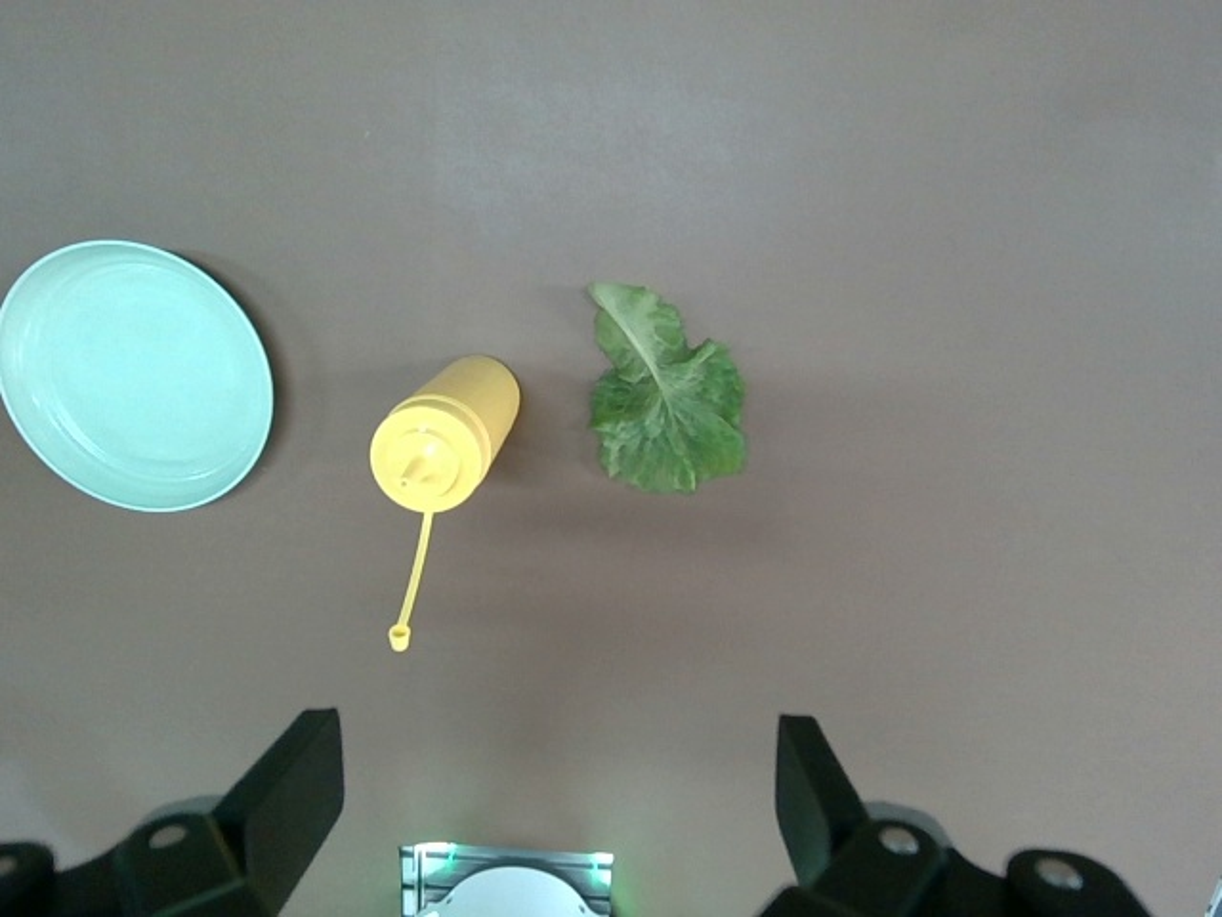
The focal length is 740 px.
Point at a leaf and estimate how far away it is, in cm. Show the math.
Position in the image: (669, 405)
Endpoints: (666, 305), (669, 492)
Size in pixels = √((669 - 666)² + (492 - 305)²) = 187 px
True size ≈ 14.4 cm
Depth = focal length × true size / size in pixels = 740 × 14.4 / 187 = 57.0 cm
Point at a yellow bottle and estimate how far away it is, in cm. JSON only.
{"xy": [434, 447], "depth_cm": 39.5}
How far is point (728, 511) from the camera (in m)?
0.59
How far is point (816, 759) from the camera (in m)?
0.13
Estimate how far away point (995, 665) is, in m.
0.63
